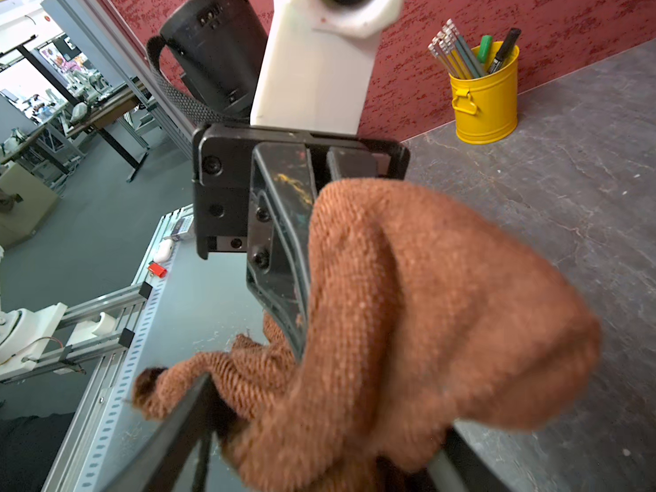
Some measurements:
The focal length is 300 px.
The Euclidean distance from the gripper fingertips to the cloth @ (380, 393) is 4.4cm.
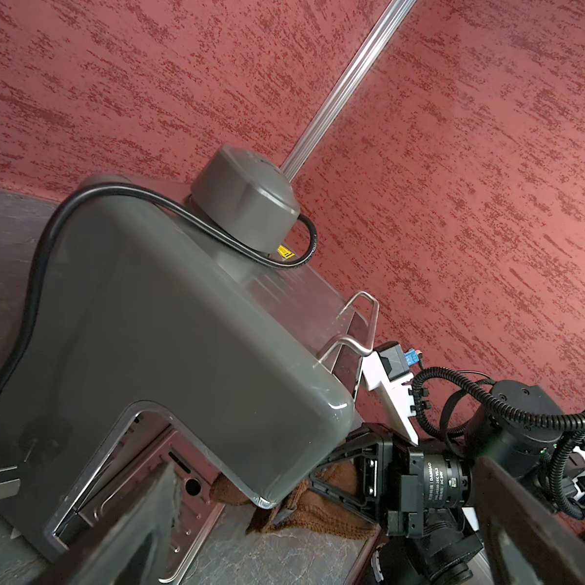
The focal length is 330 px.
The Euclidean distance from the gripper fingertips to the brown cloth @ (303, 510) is 24.0cm.
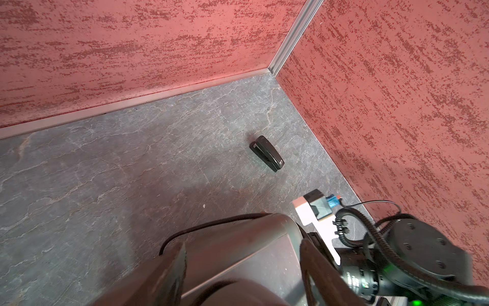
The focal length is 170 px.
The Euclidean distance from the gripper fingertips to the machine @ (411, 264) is 21.3cm.
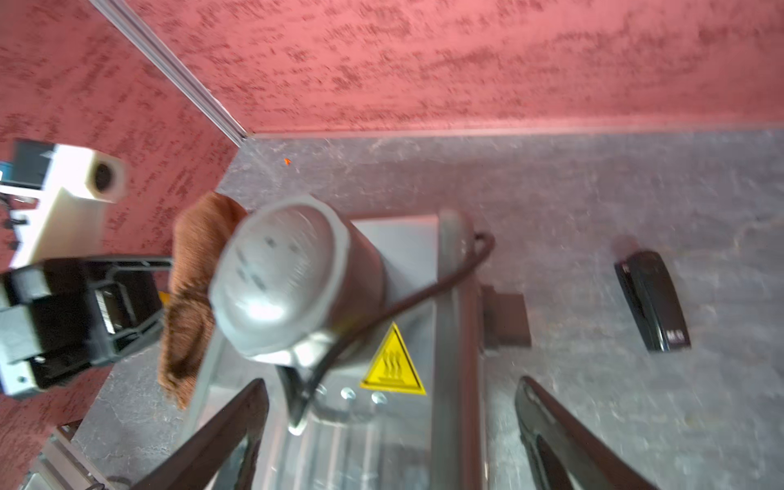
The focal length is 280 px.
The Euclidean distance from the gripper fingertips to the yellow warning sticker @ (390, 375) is 4.0cm.
